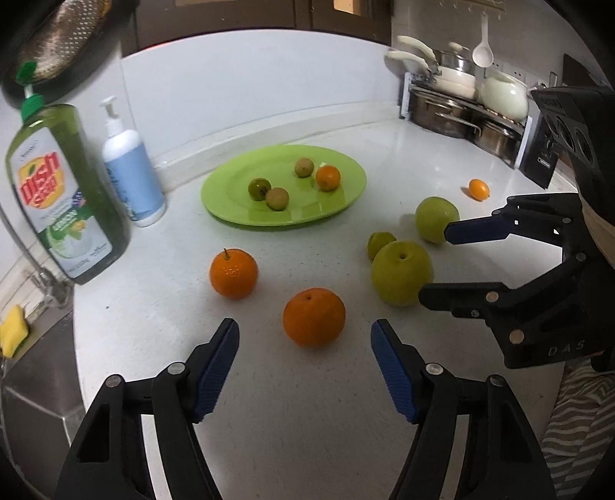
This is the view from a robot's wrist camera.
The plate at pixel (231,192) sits 0.30 metres from the camera.
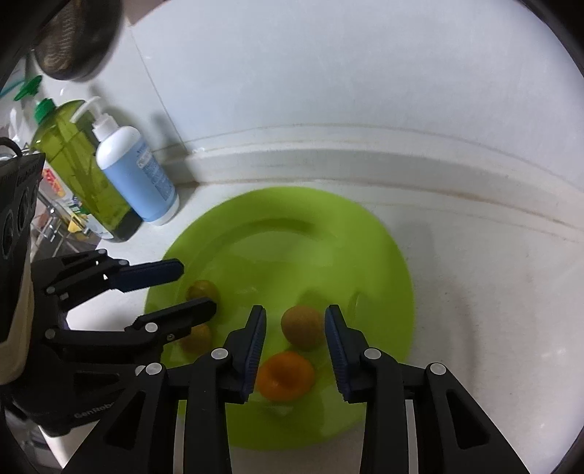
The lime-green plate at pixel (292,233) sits 0.20 metres from the camera.
